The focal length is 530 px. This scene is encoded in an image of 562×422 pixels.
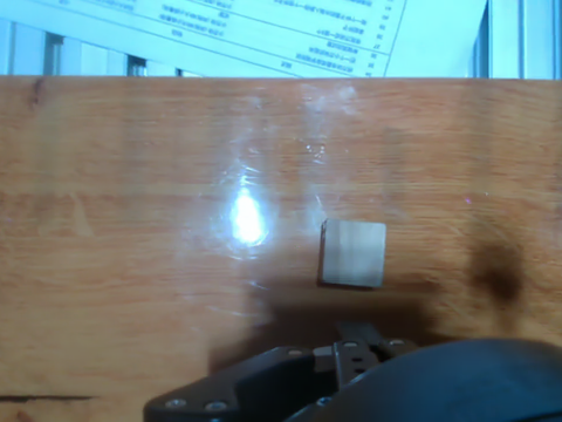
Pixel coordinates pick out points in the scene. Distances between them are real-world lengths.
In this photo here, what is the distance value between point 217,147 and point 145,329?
0.102 meters

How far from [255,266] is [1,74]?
171 millimetres

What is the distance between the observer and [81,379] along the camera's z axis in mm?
268

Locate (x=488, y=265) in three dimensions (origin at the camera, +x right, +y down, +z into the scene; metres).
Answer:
(0.108, 0.028, 0.279)

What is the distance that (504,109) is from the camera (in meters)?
0.286

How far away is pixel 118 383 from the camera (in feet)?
0.881

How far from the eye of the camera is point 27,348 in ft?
0.880

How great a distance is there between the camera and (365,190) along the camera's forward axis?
0.920ft

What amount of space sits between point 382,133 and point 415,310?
94 millimetres

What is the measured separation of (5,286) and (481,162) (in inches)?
10.11

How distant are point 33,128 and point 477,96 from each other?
9.30 inches

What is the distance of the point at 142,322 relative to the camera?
27.1cm

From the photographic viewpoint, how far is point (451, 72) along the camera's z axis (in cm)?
28.8

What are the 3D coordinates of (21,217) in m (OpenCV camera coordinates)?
(-0.136, 0.003, 0.274)

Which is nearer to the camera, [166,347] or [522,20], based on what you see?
[166,347]

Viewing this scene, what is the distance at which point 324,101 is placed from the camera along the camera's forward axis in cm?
28.4

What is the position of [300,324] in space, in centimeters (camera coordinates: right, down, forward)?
(1.0, 5.8, 27.4)

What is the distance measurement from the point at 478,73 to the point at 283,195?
0.123m

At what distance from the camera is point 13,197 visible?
0.275 m
